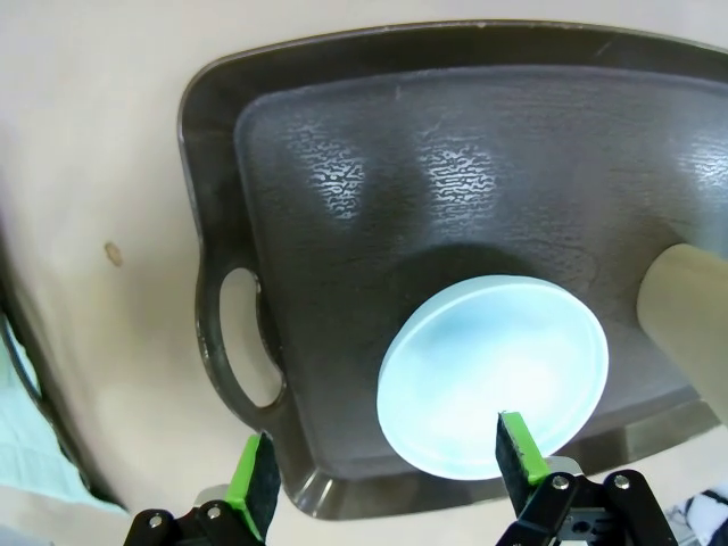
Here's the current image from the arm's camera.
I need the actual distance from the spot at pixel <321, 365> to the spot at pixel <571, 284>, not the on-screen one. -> 158 millimetres.
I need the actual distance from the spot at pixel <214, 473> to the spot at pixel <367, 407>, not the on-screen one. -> 126 millimetres.
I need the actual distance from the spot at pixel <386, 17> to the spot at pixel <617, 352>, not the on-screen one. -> 254 millimetres.
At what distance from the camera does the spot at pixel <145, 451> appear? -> 251 millimetres.
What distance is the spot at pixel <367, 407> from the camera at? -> 250 millimetres.
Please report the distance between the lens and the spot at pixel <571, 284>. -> 228 millimetres.
